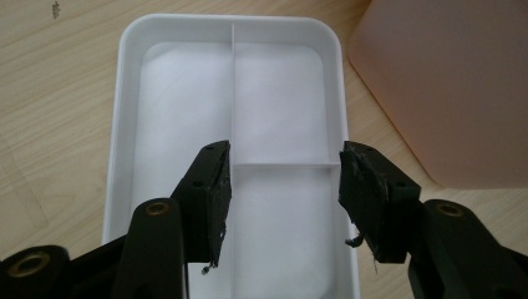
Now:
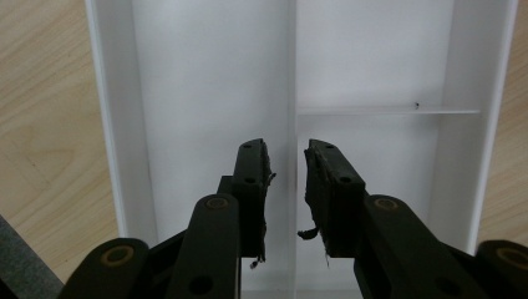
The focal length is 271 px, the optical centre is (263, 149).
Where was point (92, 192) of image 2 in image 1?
[81, 229]
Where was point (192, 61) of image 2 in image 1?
[171, 137]
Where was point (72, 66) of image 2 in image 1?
[91, 138]
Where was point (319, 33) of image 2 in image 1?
[250, 123]
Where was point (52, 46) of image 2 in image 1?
[81, 126]
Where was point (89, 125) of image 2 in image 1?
[92, 177]
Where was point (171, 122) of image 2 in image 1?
[151, 176]
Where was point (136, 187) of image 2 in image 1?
[119, 218]
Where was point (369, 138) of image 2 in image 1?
[285, 187]
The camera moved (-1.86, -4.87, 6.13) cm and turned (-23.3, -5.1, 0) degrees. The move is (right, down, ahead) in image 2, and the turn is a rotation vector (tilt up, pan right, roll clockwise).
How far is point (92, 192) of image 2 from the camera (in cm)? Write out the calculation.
Same point in image 1: (81, 229)
Lens distortion: small
Without the rotation = (81, 229) rotated by (23.3, 5.1, 0) degrees = (119, 115)
Parallax in y = 115 - 192 = -77 px
Pixels from centre = 115 - 149 = -34 px
Depth = (focal length * move down - pixels from centre * move ahead) / parallax = (271 * (-4.87) - (-34) * 6.13) / (-77) = (-1319.77 - (-208.42)) / (-77) = -1111.35 / (-77) = 14.4 cm
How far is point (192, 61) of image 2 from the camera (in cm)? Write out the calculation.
Same point in image 1: (171, 137)
Lens distortion: small
Without the rotation = (171, 137) rotated by (23.3, 5.1, 0) degrees = (189, 20)
Parallax in y = 20 - 61 = -41 px
Pixels from centre = 20 - 149 = -129 px
Depth = (focal length * move down - pixels from centre * move ahead) / parallax = (271 * (-4.87) - (-129) * 6.13) / (-41) = (-1319.77 - (-790.77)) / (-41) = -529 / (-41) = 12.9 cm
